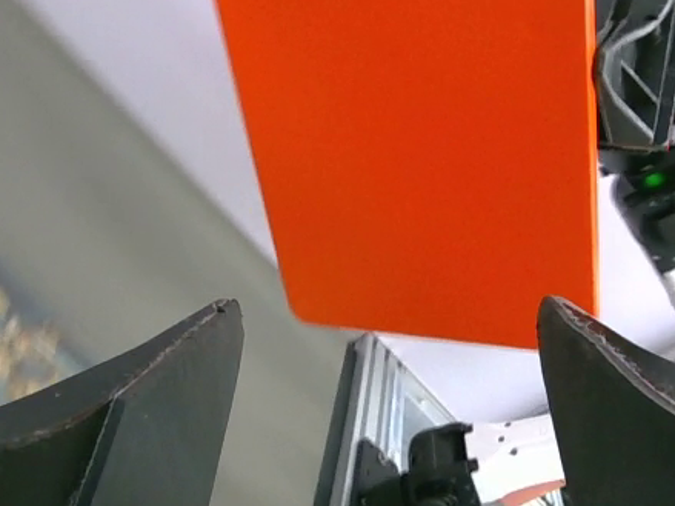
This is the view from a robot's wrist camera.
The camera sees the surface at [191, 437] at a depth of 11.7 centimetres.
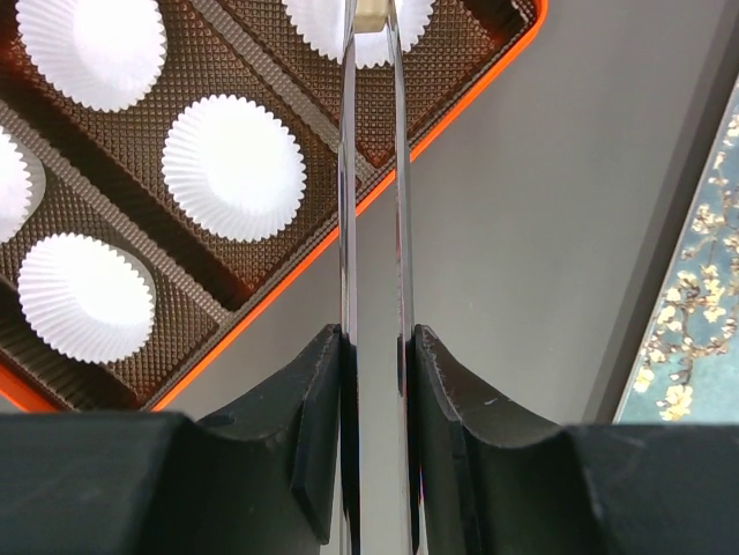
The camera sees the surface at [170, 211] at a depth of 25.4 centimetres.
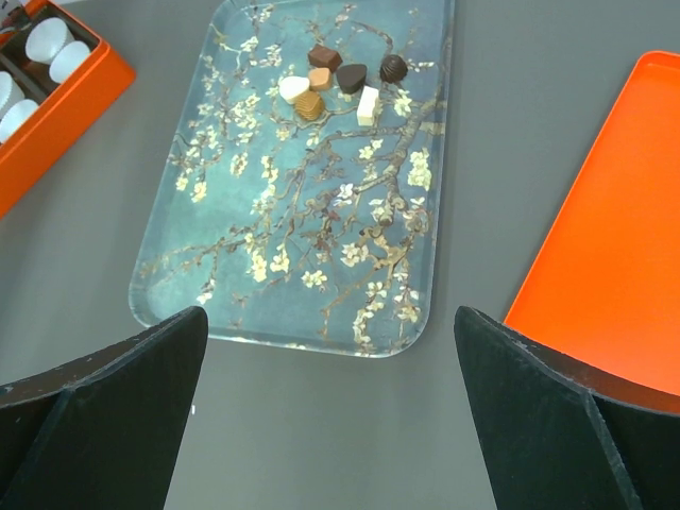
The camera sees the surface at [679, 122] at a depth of 35.8 centimetres.
